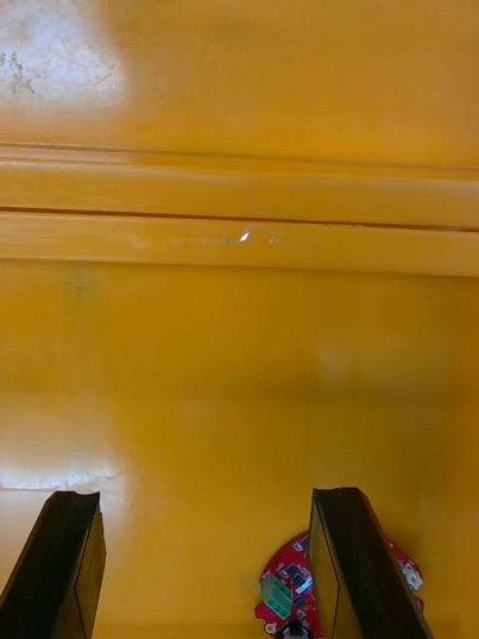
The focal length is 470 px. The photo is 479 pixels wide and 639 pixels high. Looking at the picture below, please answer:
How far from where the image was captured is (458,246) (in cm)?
16.1

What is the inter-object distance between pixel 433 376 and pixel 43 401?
0.201 metres

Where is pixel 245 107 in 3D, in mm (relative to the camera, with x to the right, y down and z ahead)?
(3, -92, 197)

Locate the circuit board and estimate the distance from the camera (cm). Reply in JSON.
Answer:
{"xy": [285, 582], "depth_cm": 27.5}

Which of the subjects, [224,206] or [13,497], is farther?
[13,497]

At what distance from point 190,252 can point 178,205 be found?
0.018 m

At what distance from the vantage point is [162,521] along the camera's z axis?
0.265 meters

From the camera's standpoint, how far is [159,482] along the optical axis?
25.6 centimetres

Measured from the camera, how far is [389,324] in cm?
23.9

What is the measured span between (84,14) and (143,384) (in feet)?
0.552

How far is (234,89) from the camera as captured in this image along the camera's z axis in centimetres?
19.4

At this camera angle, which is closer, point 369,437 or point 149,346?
point 149,346

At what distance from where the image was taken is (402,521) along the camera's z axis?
0.923 feet

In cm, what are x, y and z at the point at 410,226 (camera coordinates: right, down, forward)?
(5.7, -3.1, 15.7)

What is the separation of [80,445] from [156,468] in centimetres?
4.2

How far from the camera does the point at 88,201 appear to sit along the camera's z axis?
14.2 centimetres

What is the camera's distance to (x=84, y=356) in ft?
0.748

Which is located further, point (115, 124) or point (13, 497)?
point (13, 497)
